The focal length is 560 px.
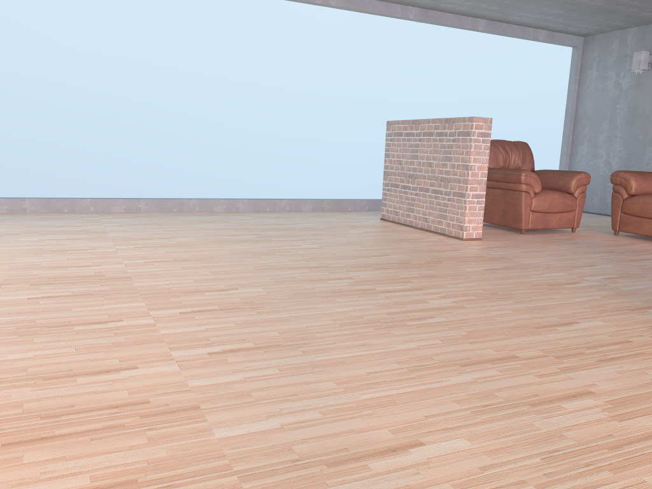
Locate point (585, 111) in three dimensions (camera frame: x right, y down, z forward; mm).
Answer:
(3697, -1900, 8045)

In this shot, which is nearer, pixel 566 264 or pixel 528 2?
pixel 566 264

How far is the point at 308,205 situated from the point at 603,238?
3.16 metres

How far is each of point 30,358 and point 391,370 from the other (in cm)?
121

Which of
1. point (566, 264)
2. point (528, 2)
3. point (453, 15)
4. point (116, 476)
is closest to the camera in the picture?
point (116, 476)

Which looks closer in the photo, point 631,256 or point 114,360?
point 114,360

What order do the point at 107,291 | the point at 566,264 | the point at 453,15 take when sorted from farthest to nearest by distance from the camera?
the point at 453,15 > the point at 566,264 > the point at 107,291

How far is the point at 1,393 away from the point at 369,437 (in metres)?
1.05

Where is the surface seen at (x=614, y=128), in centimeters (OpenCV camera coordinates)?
(390, -157, 764)

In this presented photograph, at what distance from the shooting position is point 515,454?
141 cm

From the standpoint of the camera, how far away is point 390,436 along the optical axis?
4.82ft

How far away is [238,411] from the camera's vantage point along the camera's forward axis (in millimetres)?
1571

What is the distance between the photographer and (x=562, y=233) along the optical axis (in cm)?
567

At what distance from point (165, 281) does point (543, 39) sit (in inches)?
268

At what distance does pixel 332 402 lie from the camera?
5.41 feet

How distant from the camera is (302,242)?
4.45 meters

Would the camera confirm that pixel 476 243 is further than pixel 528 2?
No

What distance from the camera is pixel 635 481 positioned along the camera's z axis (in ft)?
4.31

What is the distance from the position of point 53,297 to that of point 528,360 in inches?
81.8

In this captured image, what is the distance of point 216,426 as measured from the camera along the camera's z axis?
4.85 feet

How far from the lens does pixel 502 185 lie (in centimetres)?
560

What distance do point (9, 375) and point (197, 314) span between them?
83cm

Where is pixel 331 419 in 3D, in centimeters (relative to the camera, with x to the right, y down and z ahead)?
(1, 48, 155)
